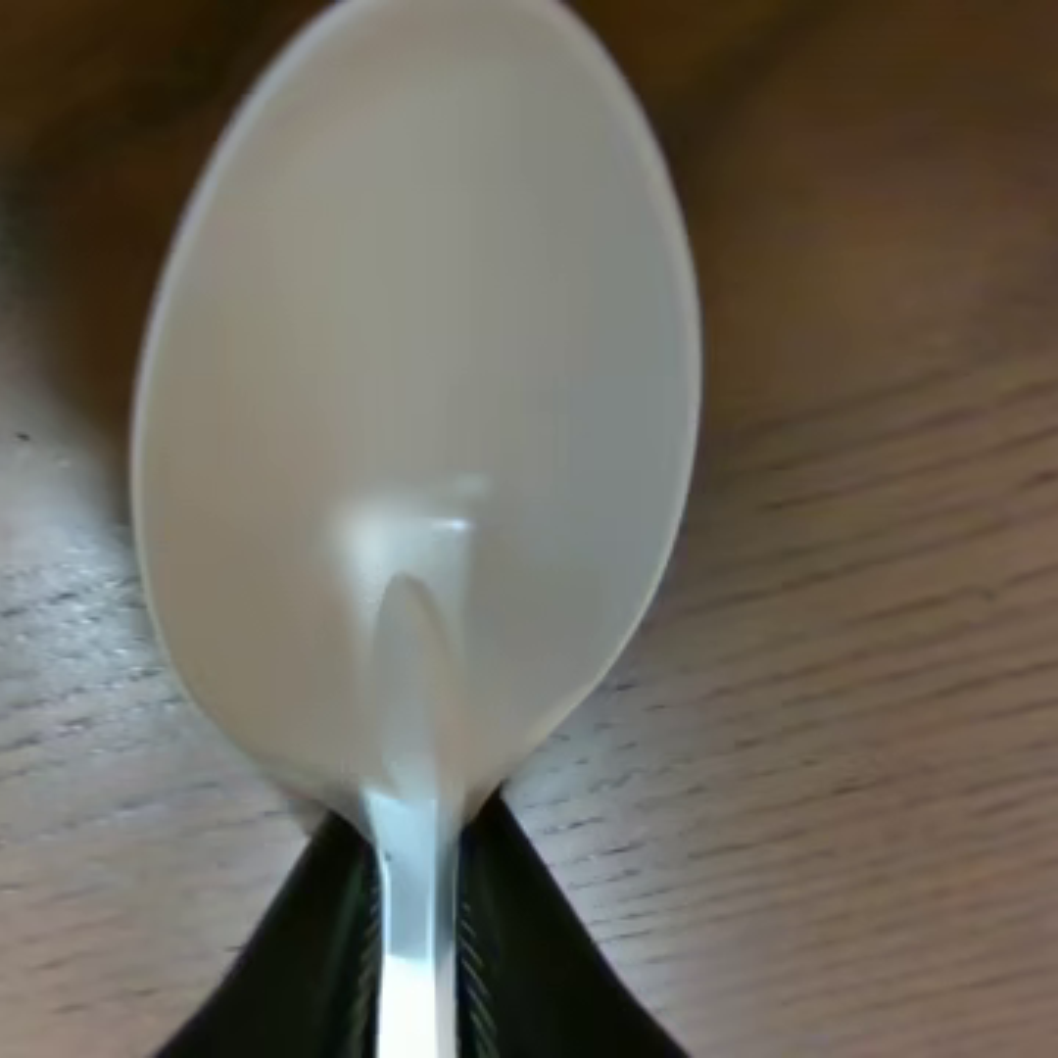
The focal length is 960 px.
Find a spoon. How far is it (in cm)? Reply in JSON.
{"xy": [415, 427], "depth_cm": 7.0}
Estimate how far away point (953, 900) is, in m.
0.101
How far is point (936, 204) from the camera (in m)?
0.062
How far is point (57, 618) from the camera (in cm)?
7.8
